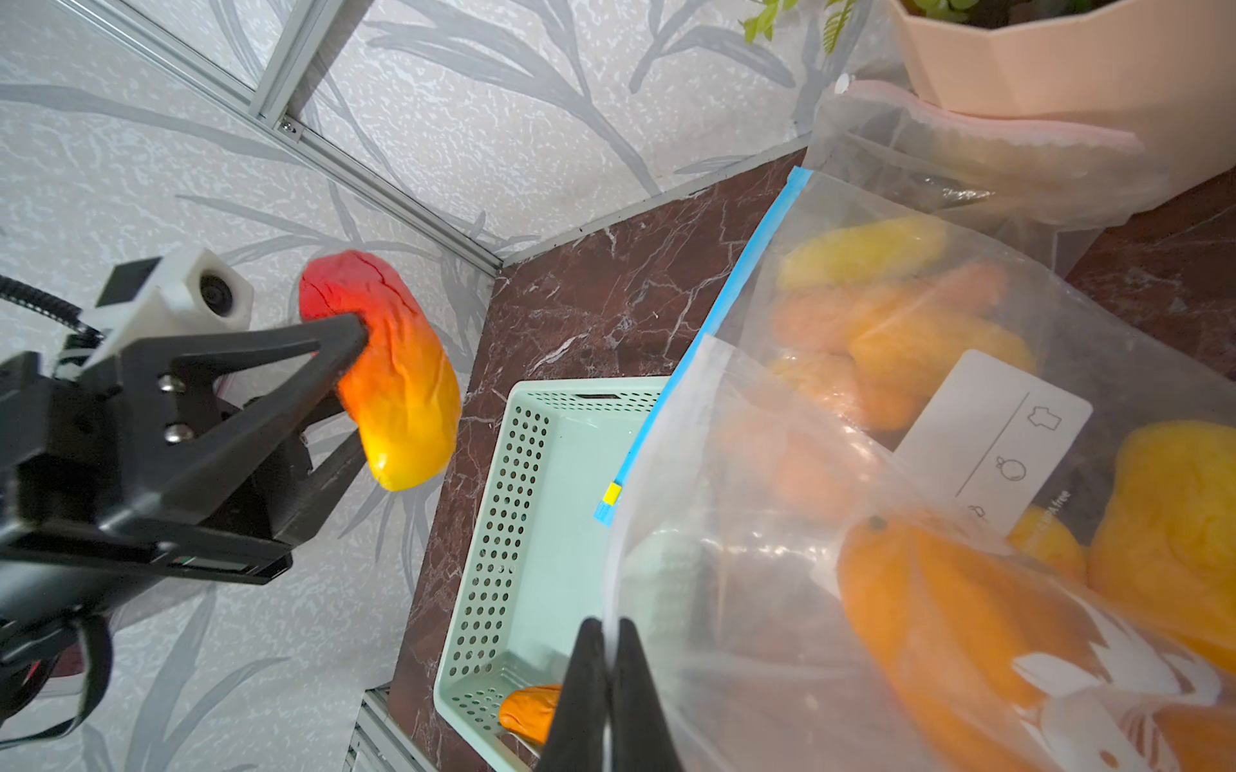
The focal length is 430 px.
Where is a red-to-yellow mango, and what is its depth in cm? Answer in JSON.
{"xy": [394, 379], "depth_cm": 15.3}
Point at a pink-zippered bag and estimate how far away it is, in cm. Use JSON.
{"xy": [1003, 128], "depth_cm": 22.9}
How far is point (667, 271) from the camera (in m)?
0.54
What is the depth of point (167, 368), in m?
0.15
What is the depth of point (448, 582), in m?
0.64
